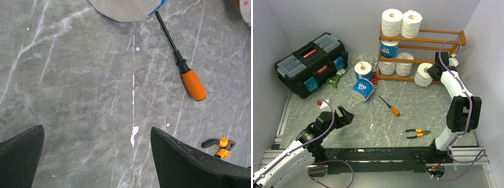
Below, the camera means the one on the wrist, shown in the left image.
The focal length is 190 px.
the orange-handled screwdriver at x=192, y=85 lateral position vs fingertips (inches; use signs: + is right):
6.6
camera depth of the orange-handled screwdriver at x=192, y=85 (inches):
14.0
